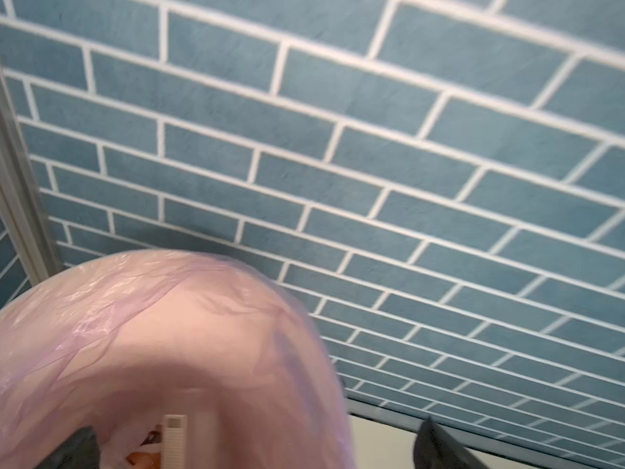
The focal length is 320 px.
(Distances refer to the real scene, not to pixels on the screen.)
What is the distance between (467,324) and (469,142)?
235mm

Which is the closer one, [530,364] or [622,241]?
[622,241]

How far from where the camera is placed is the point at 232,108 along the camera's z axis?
0.275 metres

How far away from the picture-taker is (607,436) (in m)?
0.590

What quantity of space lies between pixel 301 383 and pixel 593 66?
11.52 inches

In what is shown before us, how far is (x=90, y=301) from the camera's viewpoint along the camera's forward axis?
0.248 m

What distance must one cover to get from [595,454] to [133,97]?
2.864 ft

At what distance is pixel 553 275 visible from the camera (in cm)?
37.8

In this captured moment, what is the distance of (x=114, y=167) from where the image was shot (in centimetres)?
31.0

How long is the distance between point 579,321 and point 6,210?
65.7cm

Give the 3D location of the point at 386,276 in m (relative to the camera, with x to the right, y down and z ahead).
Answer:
(0.081, 0.047, 0.393)

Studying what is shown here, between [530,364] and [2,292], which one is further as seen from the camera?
[530,364]

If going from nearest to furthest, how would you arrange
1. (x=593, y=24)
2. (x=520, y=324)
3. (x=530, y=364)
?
(x=593, y=24) → (x=520, y=324) → (x=530, y=364)

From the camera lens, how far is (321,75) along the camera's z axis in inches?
10.24

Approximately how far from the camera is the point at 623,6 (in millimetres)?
237

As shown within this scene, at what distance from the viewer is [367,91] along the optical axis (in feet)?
0.878

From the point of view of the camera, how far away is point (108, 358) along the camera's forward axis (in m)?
0.305

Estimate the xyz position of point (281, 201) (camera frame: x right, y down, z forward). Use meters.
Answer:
(-0.035, -0.030, 0.333)

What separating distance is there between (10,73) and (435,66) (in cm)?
35.8

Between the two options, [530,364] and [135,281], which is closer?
[135,281]

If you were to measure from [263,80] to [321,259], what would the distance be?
0.637 ft

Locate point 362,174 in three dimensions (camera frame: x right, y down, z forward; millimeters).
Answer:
(42, -50, 313)

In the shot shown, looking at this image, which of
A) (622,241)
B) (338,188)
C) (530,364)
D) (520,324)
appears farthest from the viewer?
(530,364)
